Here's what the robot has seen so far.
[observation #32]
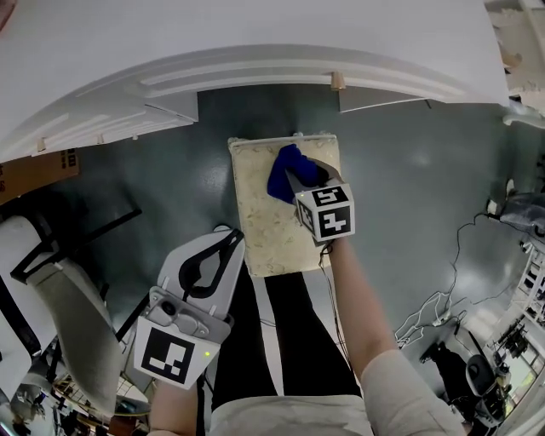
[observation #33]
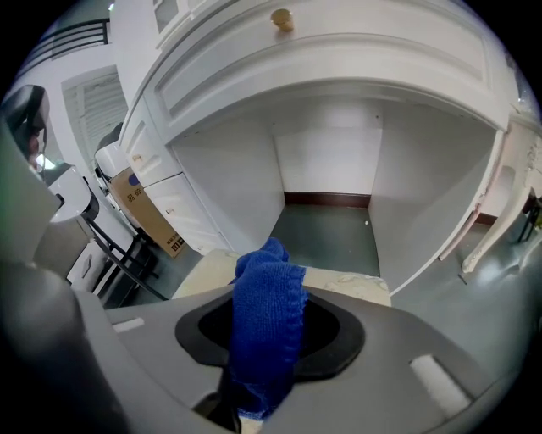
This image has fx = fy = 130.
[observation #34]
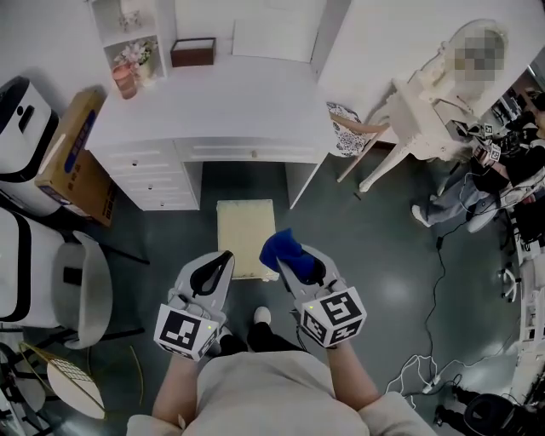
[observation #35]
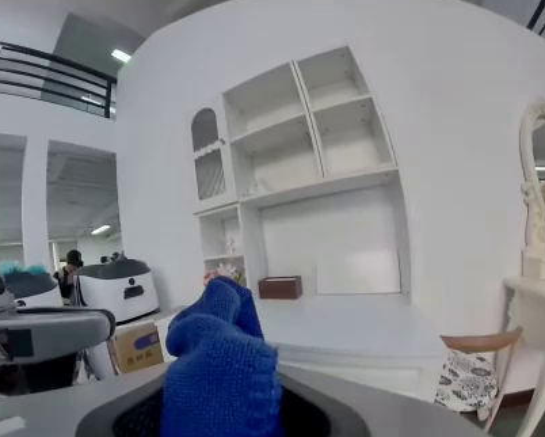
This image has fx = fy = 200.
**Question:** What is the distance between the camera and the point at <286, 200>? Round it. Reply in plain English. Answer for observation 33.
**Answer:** Looks like 97 cm.

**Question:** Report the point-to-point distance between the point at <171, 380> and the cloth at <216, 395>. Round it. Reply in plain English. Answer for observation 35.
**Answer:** It comes to 2 cm.

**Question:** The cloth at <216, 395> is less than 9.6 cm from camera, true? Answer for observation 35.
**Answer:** Yep

